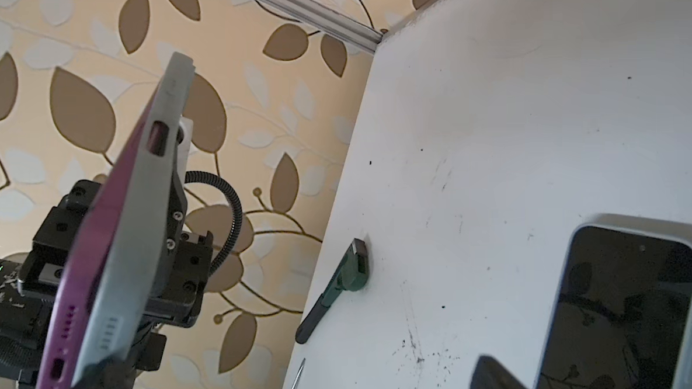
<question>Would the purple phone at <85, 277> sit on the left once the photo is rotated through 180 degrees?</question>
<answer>no</answer>
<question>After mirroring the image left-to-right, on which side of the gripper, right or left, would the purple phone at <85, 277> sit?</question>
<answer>right</answer>
